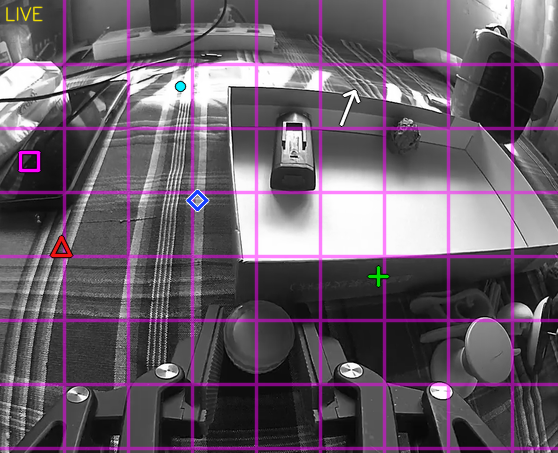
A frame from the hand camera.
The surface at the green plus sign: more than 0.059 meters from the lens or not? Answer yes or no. Yes
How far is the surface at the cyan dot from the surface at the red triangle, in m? 0.196
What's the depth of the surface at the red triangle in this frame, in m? 0.134
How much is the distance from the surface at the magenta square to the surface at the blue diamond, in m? 0.141
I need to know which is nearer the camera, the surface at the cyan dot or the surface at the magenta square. surface at the magenta square
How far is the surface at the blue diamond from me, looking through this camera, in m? 0.167
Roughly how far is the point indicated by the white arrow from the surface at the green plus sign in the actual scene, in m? 0.247
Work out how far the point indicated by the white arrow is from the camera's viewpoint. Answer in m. 0.299
